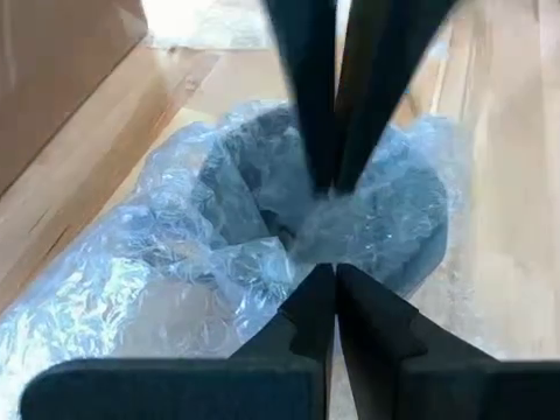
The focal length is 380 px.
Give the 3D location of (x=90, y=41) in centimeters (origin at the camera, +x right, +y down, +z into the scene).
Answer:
(-14.0, -12.5, 28.7)

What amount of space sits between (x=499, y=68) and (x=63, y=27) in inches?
14.02

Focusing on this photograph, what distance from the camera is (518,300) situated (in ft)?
0.69

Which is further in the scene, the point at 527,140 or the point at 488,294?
the point at 527,140

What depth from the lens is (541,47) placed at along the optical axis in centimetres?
35.9

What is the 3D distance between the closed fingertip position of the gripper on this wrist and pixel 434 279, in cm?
13.4

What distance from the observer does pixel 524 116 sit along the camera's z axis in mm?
301

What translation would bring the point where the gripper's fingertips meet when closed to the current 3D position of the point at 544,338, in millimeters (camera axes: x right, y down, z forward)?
(130, 51, 89)

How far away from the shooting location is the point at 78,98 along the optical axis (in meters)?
0.29

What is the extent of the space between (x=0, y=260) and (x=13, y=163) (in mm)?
66

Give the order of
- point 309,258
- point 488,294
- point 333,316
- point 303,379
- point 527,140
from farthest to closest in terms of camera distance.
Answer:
point 527,140 > point 488,294 > point 309,258 > point 333,316 > point 303,379

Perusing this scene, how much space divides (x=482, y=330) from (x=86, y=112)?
30.6cm

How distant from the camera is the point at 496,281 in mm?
217

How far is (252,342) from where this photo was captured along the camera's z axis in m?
0.06

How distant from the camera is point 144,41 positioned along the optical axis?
34.5 cm

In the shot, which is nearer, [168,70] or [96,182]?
[96,182]

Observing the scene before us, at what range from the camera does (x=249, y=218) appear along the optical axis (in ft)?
0.53

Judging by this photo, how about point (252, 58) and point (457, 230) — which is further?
point (252, 58)

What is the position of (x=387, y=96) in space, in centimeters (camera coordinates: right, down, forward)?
(2.6, -2.7, 9.0)

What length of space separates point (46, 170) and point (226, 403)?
0.899ft

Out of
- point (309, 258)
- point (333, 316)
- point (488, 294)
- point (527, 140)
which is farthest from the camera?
point (527, 140)

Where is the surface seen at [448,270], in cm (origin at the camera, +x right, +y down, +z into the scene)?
(10.2, 3.6, 22.1)

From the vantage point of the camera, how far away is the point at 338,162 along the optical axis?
4.25 inches

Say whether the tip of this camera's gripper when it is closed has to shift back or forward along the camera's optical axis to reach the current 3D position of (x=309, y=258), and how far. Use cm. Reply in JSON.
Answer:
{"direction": "forward", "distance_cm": 3.3}

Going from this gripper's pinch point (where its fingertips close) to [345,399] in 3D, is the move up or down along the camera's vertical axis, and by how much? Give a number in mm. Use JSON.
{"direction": "down", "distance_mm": 73}

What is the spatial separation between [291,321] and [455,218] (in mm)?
208

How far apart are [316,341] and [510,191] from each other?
251 millimetres
